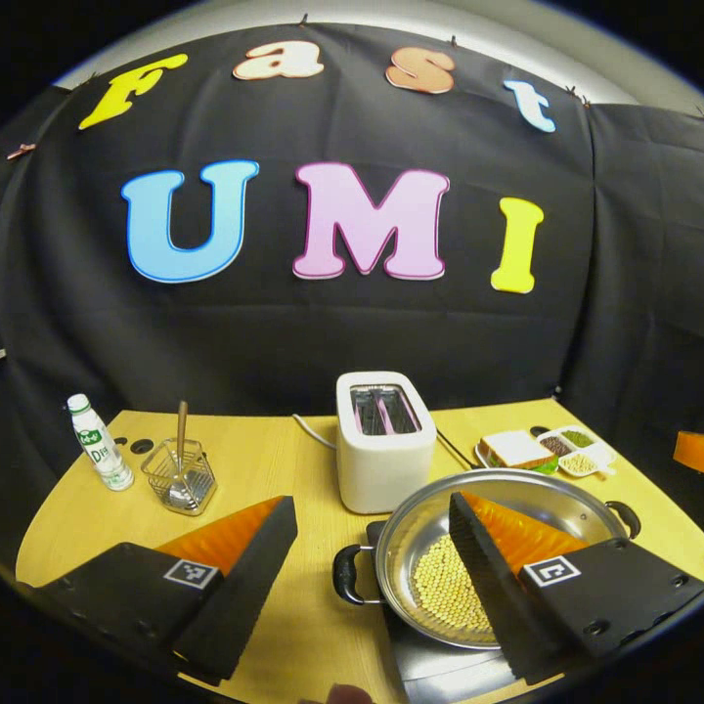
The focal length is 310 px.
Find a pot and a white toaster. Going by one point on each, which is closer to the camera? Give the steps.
Pot: pixel (538, 495), depth ≈ 30.9 cm
White toaster: pixel (385, 446), depth ≈ 35.6 cm
Comparison: 30.9 < 35.6
Closer to the camera: pot
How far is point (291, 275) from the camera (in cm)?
66.0
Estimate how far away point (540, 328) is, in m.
0.835
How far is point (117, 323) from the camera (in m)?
0.580
